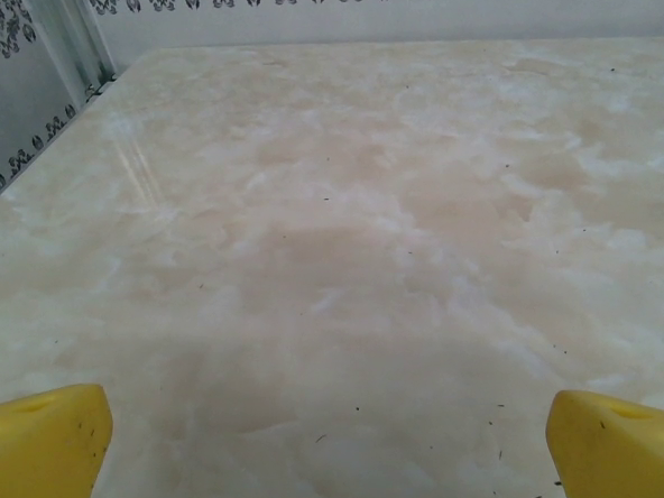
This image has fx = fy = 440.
> how far away is the spot at (553, 422) from the camera in this shot
Tell me briefly.
Roughly 0.094m.
> How far does the spot at (266, 46) lie from the point of view of this shot? Tell me briefly.
Its depth is about 0.425m.
> Report the depth value at the spot at (307, 490). Tell me briefly.
That's 0.149m.
> What's the depth of the spot at (293, 417) in this frame? Tell me briefly.
0.168m or so.
> Given the spot at (386, 416) and the spot at (359, 158), return the one closer to the camera. Tell me briefly.
The spot at (386, 416) is closer to the camera.
> How far does the spot at (248, 71) lie from the point of view of this shot? Tell me briefly.
0.390m, roughly.
> Say how far the spot at (248, 71) is from the spot at (307, 490). Tell me briefly.
~0.346m
> If you stretched a string from the spot at (553, 422) straight to the spot at (266, 46), how long would it be? Tell me briefly.
That's roughly 0.420m.
